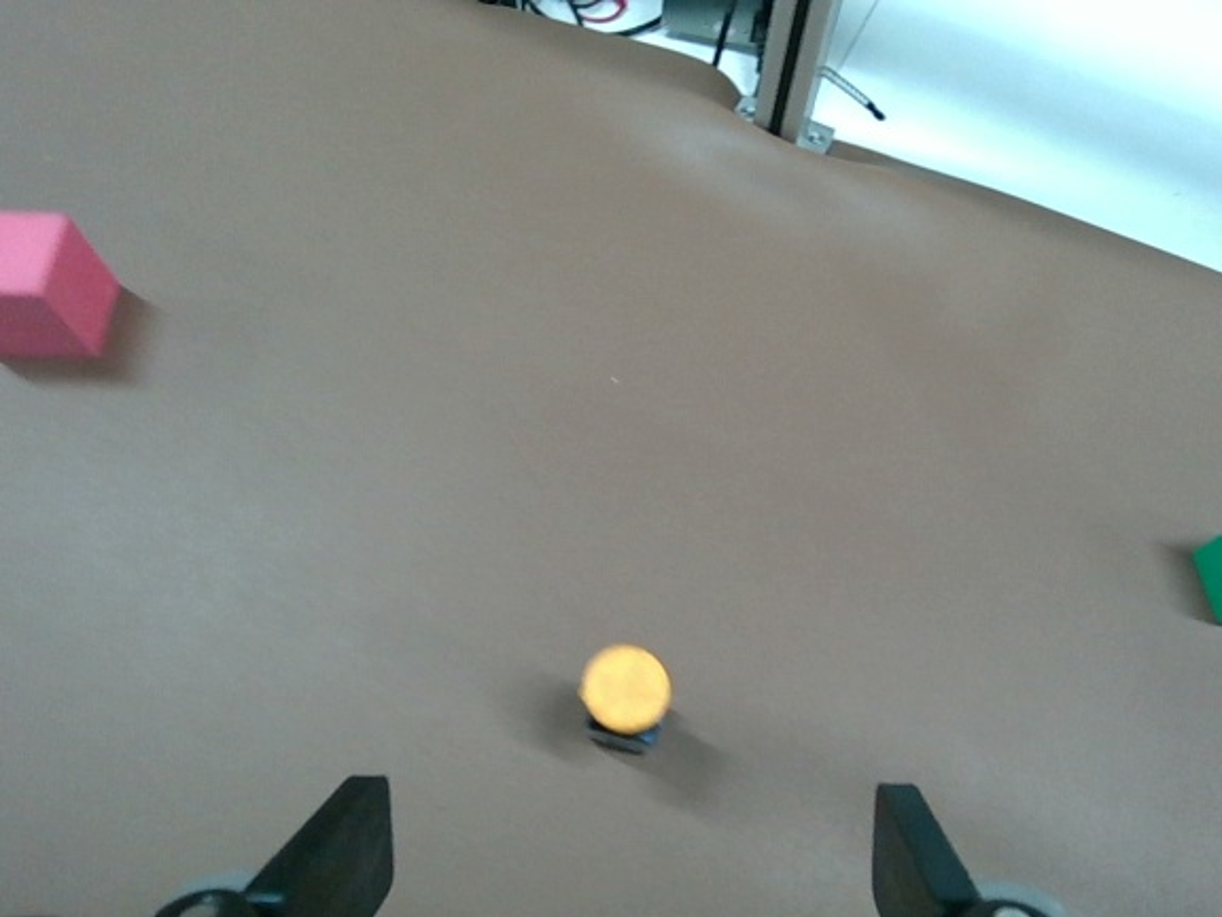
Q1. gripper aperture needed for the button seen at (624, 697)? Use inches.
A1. Roughly 1.6 in

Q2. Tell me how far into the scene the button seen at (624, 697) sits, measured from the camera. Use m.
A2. Roughly 0.365 m

